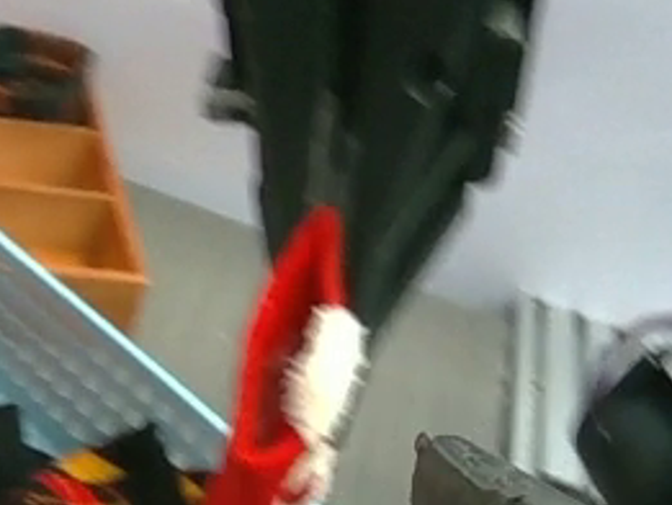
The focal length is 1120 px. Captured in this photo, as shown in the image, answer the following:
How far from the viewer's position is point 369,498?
1.999ft

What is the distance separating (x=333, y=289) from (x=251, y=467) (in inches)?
1.60

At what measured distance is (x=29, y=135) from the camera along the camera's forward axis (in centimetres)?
73.5

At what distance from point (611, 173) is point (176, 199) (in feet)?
0.98

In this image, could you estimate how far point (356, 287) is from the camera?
241 millimetres

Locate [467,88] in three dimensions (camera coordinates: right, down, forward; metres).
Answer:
(0.027, -0.036, 0.257)

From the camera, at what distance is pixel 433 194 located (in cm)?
27.3

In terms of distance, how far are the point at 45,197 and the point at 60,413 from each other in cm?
18.1

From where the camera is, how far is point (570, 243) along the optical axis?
2.723 feet

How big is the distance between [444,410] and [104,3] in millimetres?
369

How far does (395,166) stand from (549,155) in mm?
586

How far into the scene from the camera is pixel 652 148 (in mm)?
793

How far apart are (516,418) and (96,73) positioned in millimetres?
383

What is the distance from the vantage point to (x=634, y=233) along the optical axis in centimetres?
82.0

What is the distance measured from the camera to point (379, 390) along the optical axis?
27.59 inches

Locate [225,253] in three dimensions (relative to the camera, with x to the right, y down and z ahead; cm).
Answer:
(-7.9, 0.1, 77.3)

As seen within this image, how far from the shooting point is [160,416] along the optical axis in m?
0.50

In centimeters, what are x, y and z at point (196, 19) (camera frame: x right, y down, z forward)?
(-10.1, -16.4, 78.9)
